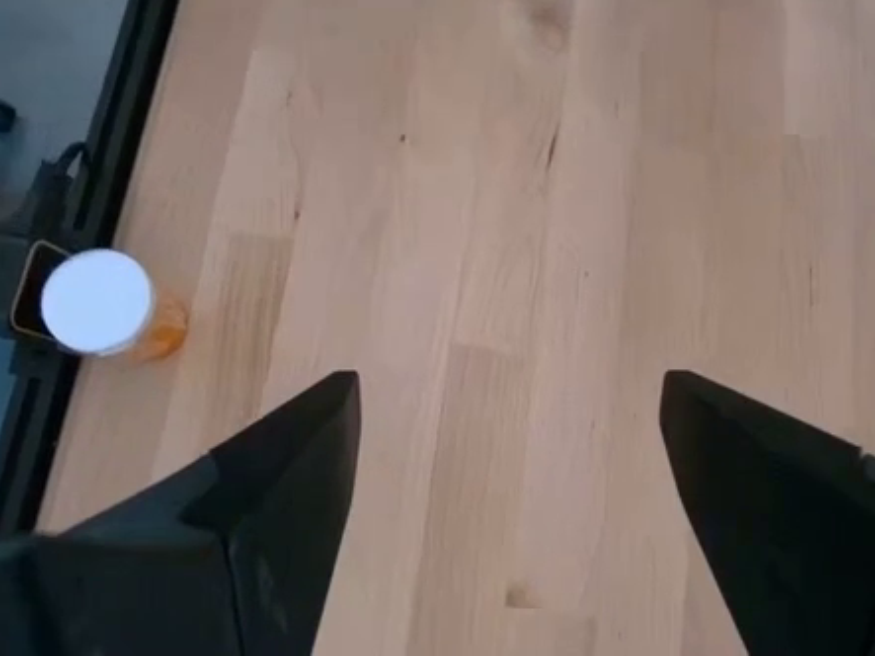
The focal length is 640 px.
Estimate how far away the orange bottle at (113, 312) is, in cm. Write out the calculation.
True span ≈ 4.5 cm
Endpoints: (111, 355), (118, 252)
Apparent span = √((118 - 111)² + (355 - 252)²) = 103 px
Distance = focal length × true span / apparent span = 640 × 4.5 / 103 = 28.0 cm
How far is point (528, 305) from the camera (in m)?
0.361
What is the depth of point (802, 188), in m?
0.392
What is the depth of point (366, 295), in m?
0.355
